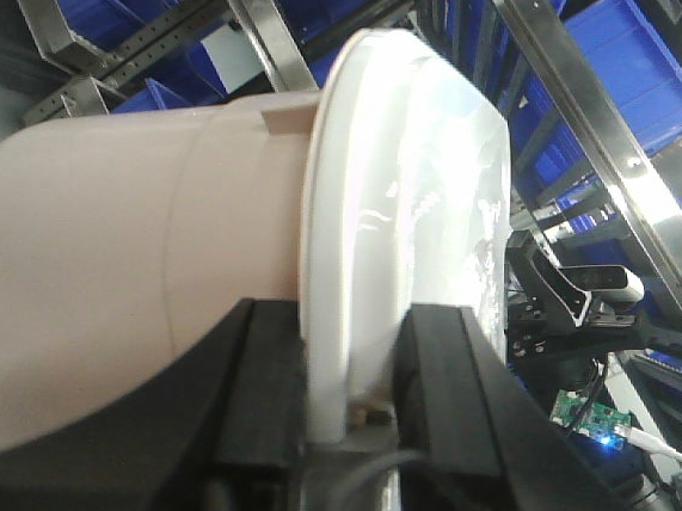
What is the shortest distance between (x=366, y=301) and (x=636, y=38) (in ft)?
3.61

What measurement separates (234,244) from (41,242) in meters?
0.05

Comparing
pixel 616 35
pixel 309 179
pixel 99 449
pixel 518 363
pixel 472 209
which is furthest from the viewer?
pixel 616 35

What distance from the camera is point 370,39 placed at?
120 mm

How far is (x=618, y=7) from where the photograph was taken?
1006 millimetres

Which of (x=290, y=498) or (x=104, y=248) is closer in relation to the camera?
(x=290, y=498)

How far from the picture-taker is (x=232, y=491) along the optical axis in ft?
0.24

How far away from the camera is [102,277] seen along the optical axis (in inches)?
5.09

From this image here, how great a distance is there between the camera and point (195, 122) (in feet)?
0.47

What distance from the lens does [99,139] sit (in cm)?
14.6

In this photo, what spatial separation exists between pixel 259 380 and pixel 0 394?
0.08 m

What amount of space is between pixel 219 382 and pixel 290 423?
0.01 meters

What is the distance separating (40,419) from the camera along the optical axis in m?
0.13

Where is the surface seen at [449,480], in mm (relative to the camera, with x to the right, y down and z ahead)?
(13, 27, 74)

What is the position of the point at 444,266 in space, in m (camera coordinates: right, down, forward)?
(0.024, 0.003, 0.139)

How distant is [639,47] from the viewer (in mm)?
1003

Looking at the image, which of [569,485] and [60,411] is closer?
[569,485]

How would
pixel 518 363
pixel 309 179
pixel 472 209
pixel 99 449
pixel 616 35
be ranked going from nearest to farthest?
1. pixel 99 449
2. pixel 309 179
3. pixel 472 209
4. pixel 518 363
5. pixel 616 35

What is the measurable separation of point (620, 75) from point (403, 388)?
1.08 meters

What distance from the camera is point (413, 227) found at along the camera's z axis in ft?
0.39

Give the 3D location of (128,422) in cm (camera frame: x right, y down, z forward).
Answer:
(-2.5, 2.0, 7.2)

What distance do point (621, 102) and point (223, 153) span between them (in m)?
1.06

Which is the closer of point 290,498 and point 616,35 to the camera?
point 290,498
